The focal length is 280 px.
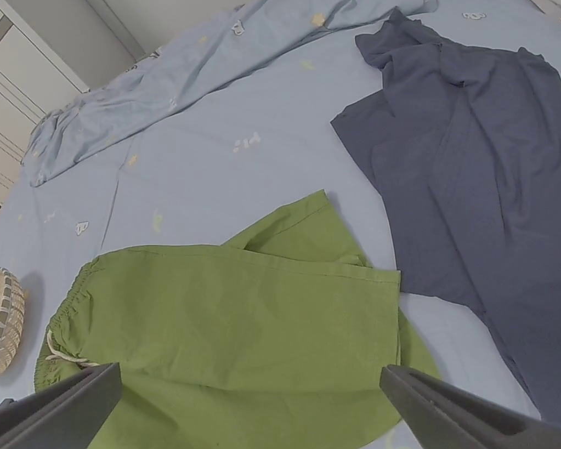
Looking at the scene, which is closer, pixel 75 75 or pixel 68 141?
pixel 68 141

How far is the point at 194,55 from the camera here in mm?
633

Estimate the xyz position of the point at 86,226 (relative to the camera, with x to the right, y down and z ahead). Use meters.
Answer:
(-0.411, 0.002, 0.523)

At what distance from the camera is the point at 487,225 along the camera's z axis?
25.5cm

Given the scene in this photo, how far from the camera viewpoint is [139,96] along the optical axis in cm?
65.3

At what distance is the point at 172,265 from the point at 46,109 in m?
1.410

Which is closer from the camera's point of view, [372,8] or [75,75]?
[372,8]

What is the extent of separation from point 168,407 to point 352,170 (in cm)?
36.3

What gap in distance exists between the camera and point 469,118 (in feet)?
1.065

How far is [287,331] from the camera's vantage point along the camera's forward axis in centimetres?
27.3

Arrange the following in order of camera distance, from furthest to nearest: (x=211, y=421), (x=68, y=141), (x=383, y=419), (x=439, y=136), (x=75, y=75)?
(x=75, y=75) > (x=68, y=141) > (x=439, y=136) > (x=211, y=421) > (x=383, y=419)

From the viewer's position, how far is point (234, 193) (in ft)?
1.358

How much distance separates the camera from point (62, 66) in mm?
938

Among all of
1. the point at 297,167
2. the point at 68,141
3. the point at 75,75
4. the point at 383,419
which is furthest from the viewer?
the point at 75,75

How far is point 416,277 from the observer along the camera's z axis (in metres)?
0.262

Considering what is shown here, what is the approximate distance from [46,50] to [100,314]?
1.252 meters

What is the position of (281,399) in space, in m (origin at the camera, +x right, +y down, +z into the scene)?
(0.004, 0.166, 0.243)

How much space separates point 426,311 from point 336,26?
595 millimetres

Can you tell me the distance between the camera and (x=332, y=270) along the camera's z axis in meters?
0.290

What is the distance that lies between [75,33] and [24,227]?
99.9 centimetres

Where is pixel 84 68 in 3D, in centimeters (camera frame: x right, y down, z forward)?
(-88.9, -73.9, 103.0)

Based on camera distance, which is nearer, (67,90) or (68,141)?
(68,141)

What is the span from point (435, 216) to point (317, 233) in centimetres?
12.9
